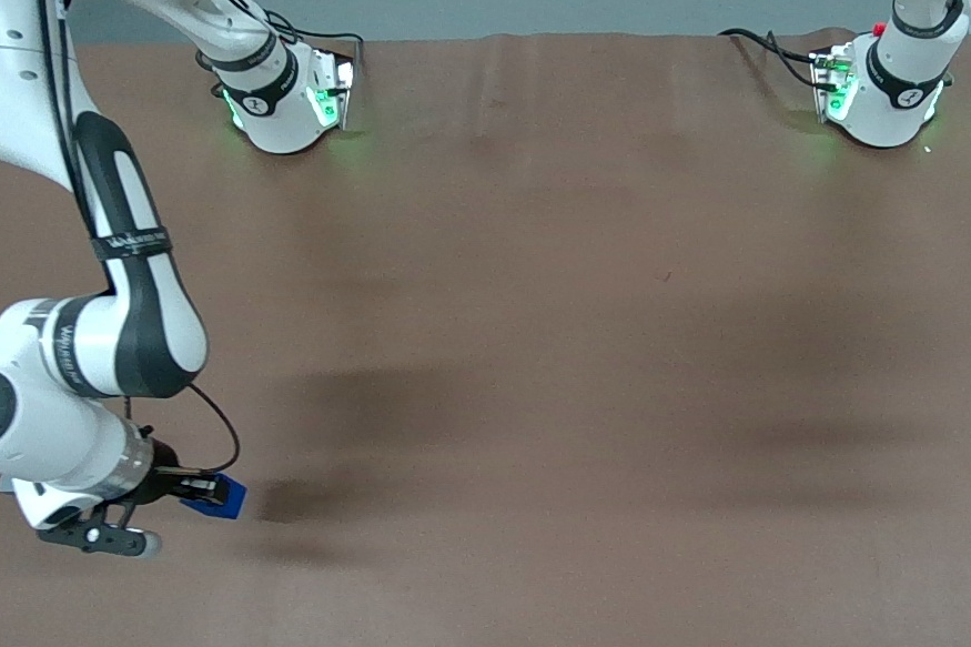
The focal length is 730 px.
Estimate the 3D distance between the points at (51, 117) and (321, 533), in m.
0.640
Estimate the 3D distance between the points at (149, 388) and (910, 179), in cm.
117.3
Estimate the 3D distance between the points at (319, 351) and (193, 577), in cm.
37.4
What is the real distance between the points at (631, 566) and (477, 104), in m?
0.850
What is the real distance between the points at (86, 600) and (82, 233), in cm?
61.6
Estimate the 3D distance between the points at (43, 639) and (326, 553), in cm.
39.6
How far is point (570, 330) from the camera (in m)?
1.167
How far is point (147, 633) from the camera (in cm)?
101.6
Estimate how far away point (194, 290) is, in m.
1.207
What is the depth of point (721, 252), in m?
1.209
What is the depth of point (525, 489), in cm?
108.0
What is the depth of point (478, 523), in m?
1.063
